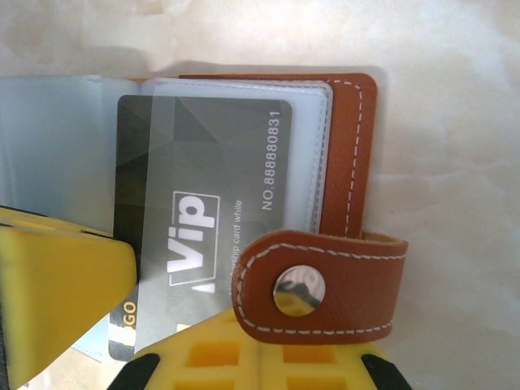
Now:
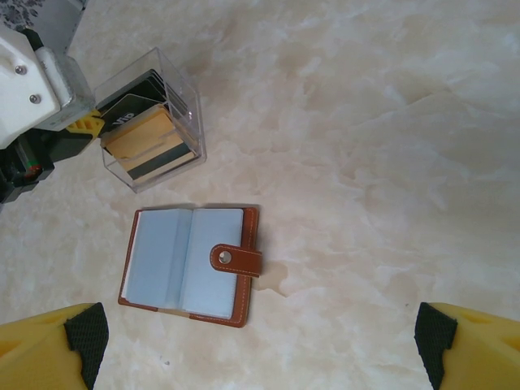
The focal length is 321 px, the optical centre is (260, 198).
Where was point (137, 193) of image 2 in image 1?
out of view
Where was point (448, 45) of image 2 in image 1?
out of view
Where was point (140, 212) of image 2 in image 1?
out of view
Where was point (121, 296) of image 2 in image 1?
out of view
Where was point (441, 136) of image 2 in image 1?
out of view
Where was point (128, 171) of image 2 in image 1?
out of view
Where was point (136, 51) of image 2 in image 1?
out of view
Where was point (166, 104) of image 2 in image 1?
out of view
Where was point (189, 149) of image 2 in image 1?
out of view
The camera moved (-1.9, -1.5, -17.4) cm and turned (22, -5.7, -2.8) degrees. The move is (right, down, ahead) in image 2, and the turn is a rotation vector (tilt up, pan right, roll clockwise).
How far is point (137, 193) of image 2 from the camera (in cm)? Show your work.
Match in image 1: out of view, so can't triangulate
Depth by eye: about 38.0 cm
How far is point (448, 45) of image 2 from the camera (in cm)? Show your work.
Match in image 1: out of view, so can't triangulate
Depth by eye: about 25.4 cm
